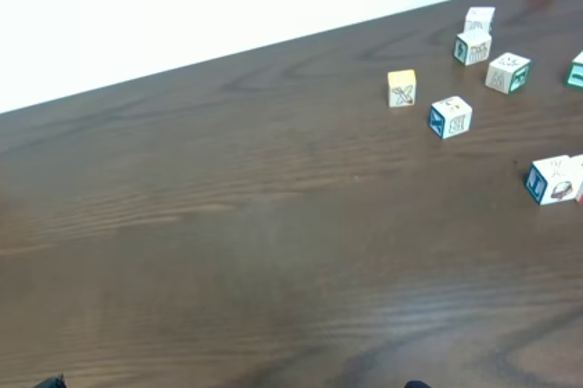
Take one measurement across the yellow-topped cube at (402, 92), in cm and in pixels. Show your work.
True size ≈ 3.9 cm
Opposite edges: (402, 71), (402, 106)
Size in pixels = 106 − 71 = 35 px
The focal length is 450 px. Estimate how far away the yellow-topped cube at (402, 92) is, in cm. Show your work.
Distance from the camera = focal length × true size ÷ size in pixels = 450 × 3.9 ÷ 35 = 50.1 cm
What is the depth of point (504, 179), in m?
0.435
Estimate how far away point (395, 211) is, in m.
0.442
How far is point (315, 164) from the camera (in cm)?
51.2
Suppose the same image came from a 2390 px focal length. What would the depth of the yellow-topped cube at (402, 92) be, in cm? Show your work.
Distance from the camera = focal length × true size ÷ size in pixels = 2390 × 3.9 ÷ 35 = 266.3 cm
